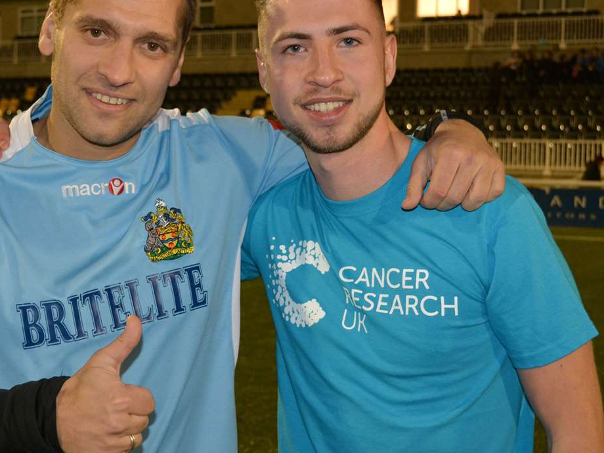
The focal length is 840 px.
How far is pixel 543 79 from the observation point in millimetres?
22044

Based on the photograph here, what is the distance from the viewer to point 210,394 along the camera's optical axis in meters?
2.02

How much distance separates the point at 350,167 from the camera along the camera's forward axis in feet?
6.45

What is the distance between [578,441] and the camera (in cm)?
179

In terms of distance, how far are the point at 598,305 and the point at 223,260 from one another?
6875 millimetres

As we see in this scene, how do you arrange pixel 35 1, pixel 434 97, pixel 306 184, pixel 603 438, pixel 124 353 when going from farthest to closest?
pixel 35 1, pixel 434 97, pixel 306 184, pixel 603 438, pixel 124 353

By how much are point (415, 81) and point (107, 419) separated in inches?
908

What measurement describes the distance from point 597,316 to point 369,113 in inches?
249

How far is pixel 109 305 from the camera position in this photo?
1852 millimetres

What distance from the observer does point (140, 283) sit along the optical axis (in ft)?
6.21

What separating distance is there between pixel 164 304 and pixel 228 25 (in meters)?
26.9

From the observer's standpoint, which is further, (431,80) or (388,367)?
(431,80)

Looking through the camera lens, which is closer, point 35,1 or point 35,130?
point 35,130

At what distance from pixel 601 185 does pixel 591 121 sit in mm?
3666

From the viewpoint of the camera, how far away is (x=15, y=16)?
102 feet

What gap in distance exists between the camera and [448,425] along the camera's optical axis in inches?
72.6

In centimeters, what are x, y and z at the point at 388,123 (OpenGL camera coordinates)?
(21, 25, -208)

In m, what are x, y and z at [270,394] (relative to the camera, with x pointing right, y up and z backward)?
(-0.20, -1.04, -5.23)

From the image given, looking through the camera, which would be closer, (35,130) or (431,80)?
(35,130)

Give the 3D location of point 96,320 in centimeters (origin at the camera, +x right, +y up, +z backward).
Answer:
(-45, -21, -183)

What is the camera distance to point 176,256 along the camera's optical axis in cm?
196

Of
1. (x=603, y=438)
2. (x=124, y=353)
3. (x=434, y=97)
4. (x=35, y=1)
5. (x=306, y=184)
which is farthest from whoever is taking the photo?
(x=35, y=1)

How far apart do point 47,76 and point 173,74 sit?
28338mm
